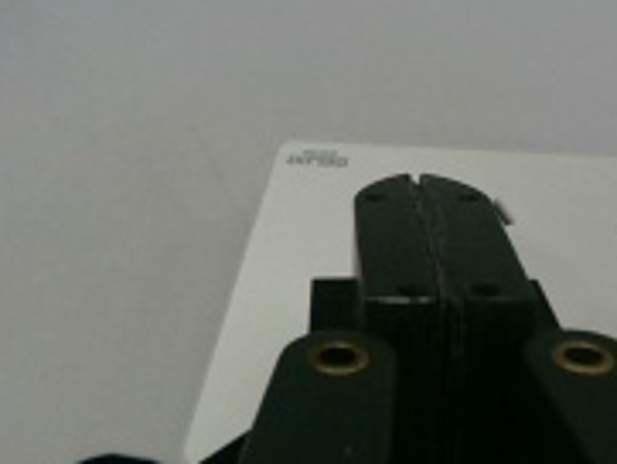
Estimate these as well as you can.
Between the spot at column 495, row 5 and the spot at column 441, row 226, the one lying at greater depth is the spot at column 495, row 5.
The estimated depth of the spot at column 230, row 267 from the camera is 19.2 cm.
Relative to the camera, the spot at column 185, row 199 sits at a depth of 20.9 cm.
The nearer to the camera, of the spot at column 32, row 179 and the spot at column 236, row 315, is the spot at column 236, row 315.
From the look of it, the spot at column 192, row 445 is 13.3 cm from the camera.
The Euclidean distance from the spot at column 192, row 445 to the spot at column 32, row 179 measures 12.0 cm.
